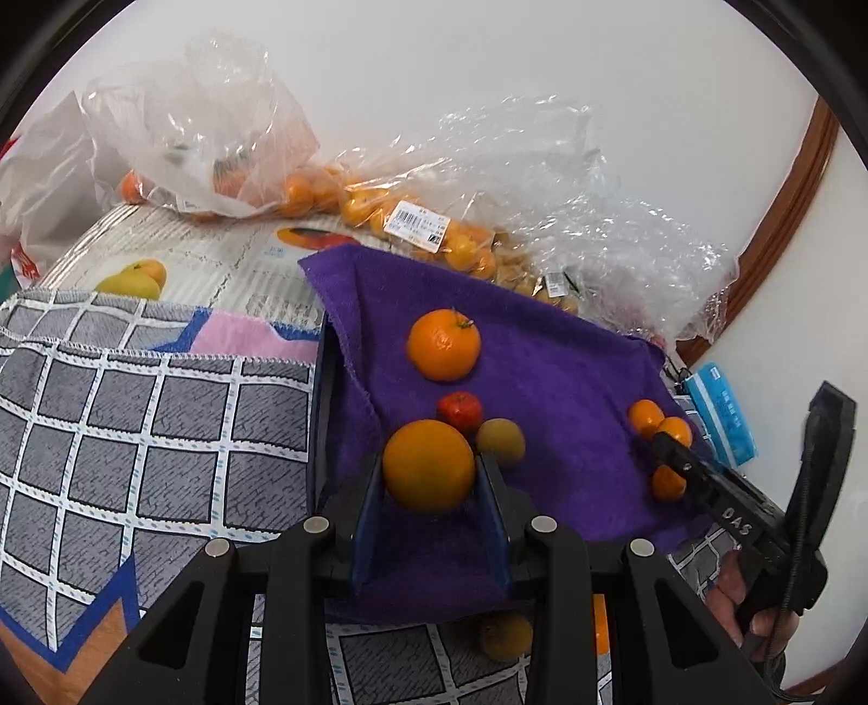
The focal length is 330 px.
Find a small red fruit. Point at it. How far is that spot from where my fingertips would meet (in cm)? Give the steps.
Where the fingertips would meet: at (428, 464), depth: about 13.1 cm
Small red fruit: at (460, 410), depth: about 16.6 cm
Ahead = object depth - fingertip depth = 16.6 - 13.1 = 3.5 cm
Right of the fingertips: about 1.6 cm
Down from the fingertips: about -1.8 cm
Distance = sqrt(ahead^2 + right^2 + down^2) = sqrt(3.5^2 + 1.6^2 + (-1.8)^2) = 4.2 cm
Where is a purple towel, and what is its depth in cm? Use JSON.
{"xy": [565, 391], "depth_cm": 25.0}
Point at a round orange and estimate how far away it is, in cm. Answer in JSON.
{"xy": [429, 467], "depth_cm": 10.3}
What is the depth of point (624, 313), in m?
0.342
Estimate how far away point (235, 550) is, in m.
0.064
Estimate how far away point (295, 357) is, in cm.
17.1
